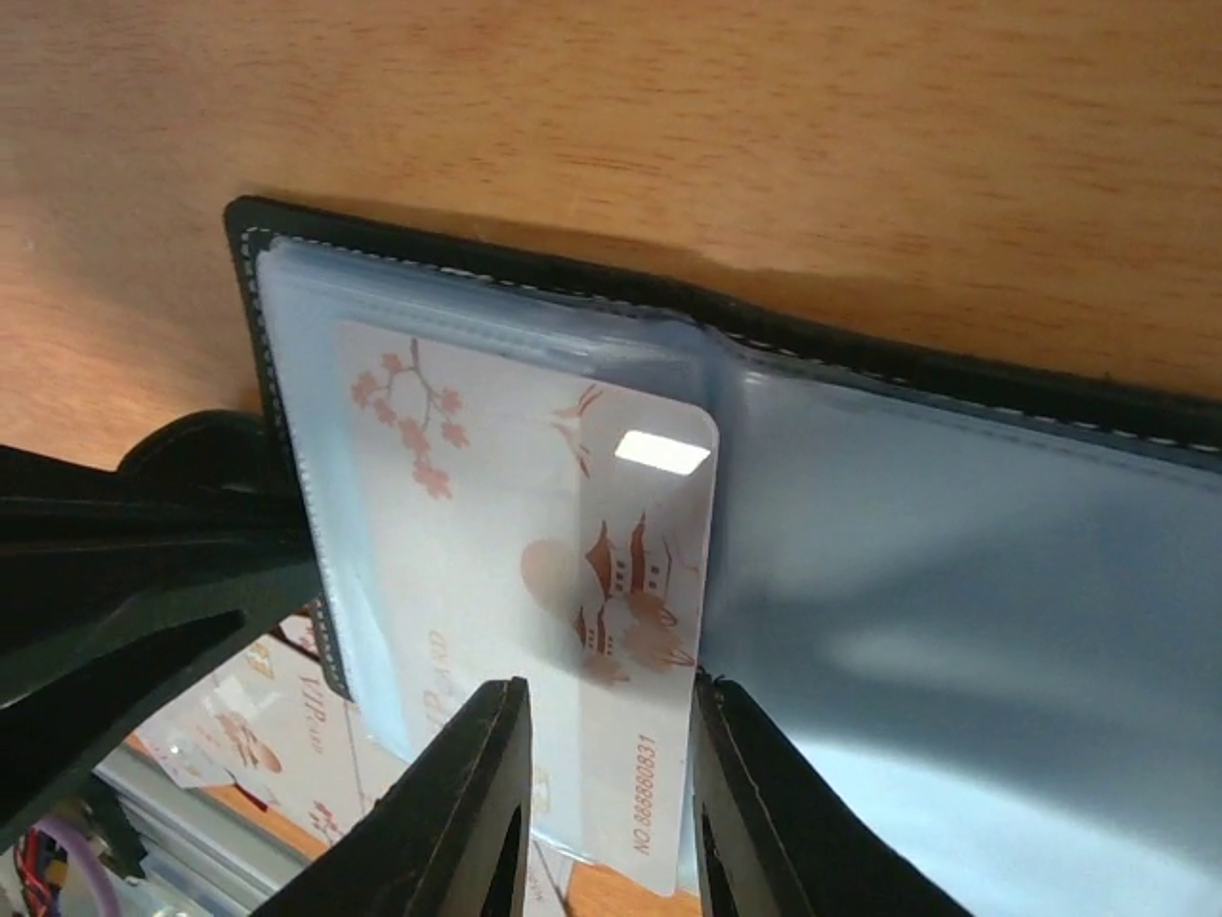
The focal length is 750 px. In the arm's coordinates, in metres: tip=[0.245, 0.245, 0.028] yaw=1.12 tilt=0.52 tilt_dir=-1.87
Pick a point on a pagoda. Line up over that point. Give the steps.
Pagoda: at (640, 535)
Going straight down, the gripper lands at: (625, 698)
Offset right in the picture ≈ 0.001 m
Offset up in the picture ≈ 0.025 m
Picture right, in the arm's axes = (cos(yaw), sin(yaw)) = (cos(1.12), sin(1.12)) = (0.436, 0.900)
Picture up, in the arm's axes = (-sin(yaw), cos(yaw)) = (-0.900, 0.436)
Move = offset right * picture right + offset up * picture up = 0.001 * (0.436, 0.900) + 0.025 * (-0.900, 0.436) = (-0.022, 0.012) m
New position = tip + move = (0.245, 0.245) + (-0.022, 0.012) = (0.223, 0.257) m
Distance to move = sqrt((-0.022)^2 + 0.012^2) = 0.025 m
Lined up to begin with (within 0.02 m)? 0.025 >= 0.02, so no
